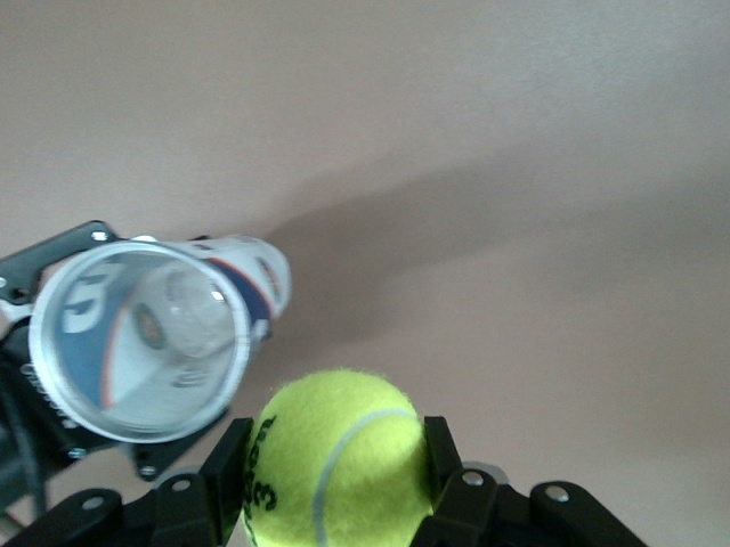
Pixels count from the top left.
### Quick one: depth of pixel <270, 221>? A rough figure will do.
Roughly 40cm from the viewpoint.

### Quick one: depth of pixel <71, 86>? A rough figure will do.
Roughly 38cm from the viewpoint.

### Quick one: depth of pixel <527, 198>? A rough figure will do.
Roughly 37cm from the viewpoint.

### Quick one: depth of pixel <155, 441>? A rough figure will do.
Roughly 18cm from the viewpoint.

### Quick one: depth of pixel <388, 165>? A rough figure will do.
Roughly 37cm from the viewpoint.

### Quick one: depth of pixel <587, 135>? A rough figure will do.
Roughly 35cm from the viewpoint.

